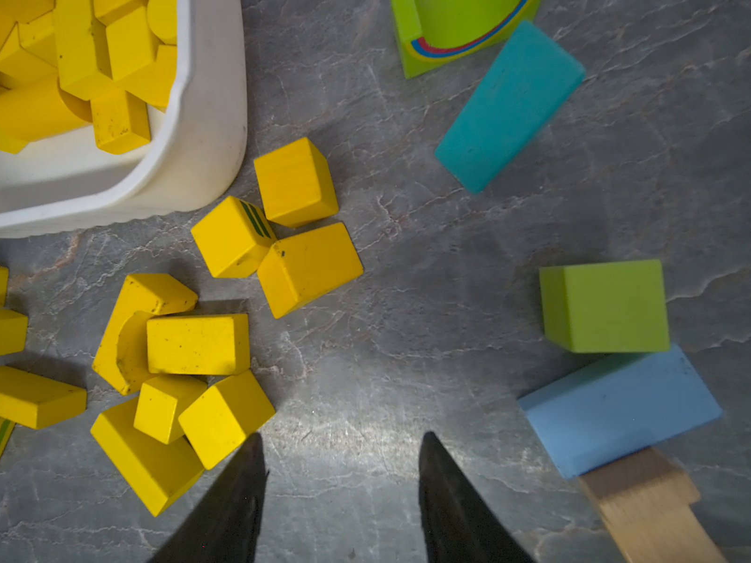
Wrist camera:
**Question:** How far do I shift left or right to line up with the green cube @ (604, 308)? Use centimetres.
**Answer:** Right: 9.5 centimetres

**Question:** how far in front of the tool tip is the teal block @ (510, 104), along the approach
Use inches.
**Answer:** Around 3.1 inches

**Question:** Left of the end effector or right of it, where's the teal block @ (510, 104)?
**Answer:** Right

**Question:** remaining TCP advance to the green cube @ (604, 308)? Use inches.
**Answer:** Around 1.4 inches

